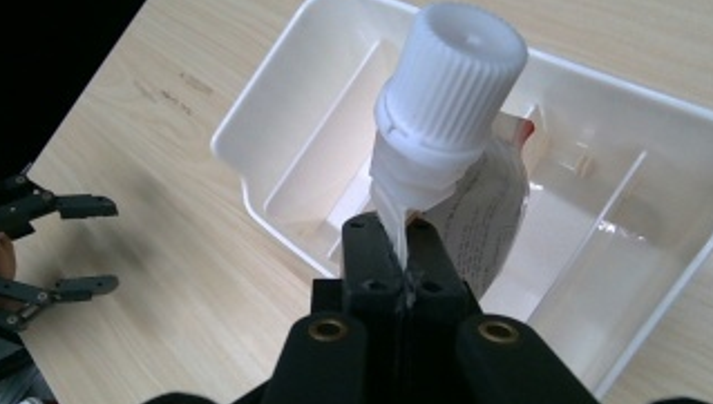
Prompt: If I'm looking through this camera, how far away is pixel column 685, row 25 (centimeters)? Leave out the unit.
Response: 29.0

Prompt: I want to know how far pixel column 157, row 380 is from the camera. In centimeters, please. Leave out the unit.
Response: 36.1

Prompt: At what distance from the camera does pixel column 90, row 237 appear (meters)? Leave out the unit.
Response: 0.438

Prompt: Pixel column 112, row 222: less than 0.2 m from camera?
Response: No

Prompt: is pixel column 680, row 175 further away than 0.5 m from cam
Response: No

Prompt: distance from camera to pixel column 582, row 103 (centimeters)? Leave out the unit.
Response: 23.0

